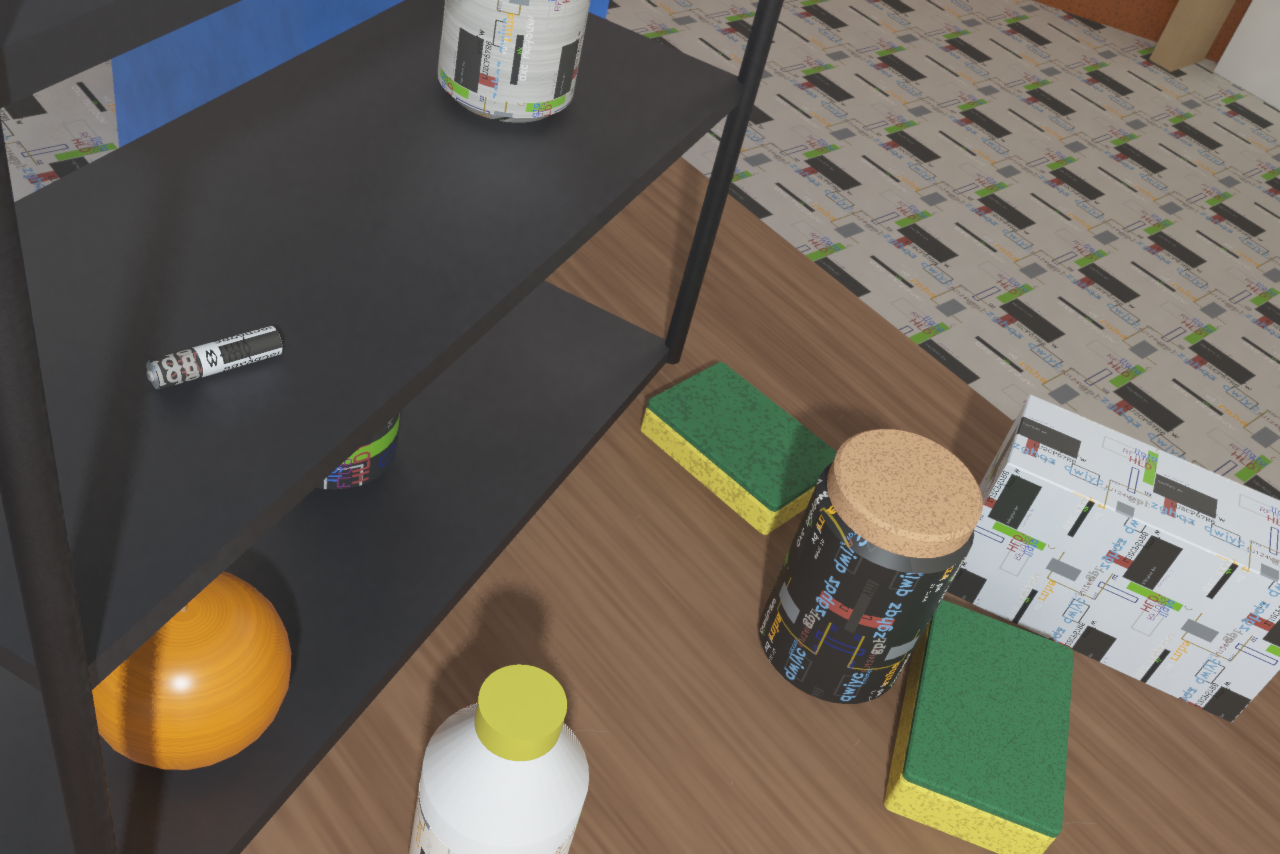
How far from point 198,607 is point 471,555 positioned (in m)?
0.168

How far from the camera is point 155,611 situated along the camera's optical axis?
0.365 metres

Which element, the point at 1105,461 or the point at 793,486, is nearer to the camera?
the point at 1105,461

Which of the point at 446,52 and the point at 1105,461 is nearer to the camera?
the point at 446,52

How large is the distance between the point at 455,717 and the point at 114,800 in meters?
0.159

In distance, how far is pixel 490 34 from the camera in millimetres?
558

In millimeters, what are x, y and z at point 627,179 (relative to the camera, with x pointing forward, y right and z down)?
(578, -6, -112)

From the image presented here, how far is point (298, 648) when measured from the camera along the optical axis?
1.899ft

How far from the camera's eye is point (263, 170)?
1.729 ft

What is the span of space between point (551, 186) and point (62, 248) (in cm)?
20.1

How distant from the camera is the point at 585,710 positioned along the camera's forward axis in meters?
0.599

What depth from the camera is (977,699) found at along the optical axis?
1.997 ft

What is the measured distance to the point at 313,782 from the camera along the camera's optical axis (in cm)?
54.5

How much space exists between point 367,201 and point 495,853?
0.863ft

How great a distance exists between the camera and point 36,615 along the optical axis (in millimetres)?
310

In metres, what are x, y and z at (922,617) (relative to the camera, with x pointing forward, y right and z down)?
(0.588, 0.130, 0.088)

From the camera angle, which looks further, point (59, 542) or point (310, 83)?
point (310, 83)

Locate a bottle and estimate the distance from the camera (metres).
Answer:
(503, 772), 0.430 metres

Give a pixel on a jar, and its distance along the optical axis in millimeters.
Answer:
[869, 565], 559 millimeters
